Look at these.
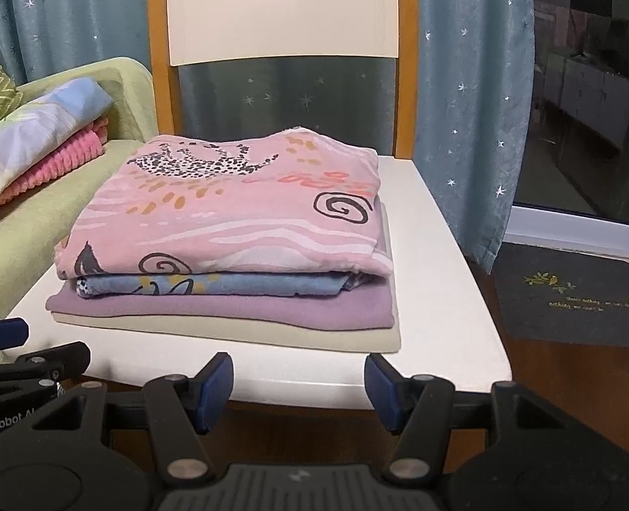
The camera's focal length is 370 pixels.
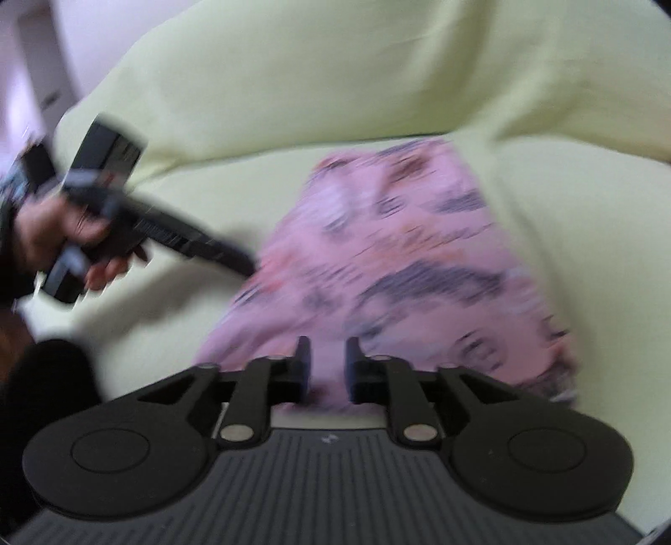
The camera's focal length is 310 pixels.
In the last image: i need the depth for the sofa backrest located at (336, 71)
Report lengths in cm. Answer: 52.6
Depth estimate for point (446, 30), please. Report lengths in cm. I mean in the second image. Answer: 40.0
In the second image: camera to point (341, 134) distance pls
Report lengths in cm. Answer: 62.0
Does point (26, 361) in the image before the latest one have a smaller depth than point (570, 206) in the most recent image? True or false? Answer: true
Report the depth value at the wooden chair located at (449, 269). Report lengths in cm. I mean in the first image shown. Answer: 29.7
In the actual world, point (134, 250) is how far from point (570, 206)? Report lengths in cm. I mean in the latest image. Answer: 44.6
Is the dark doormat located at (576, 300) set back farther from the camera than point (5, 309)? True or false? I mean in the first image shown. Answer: true
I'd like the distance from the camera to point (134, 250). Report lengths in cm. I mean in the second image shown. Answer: 24.9
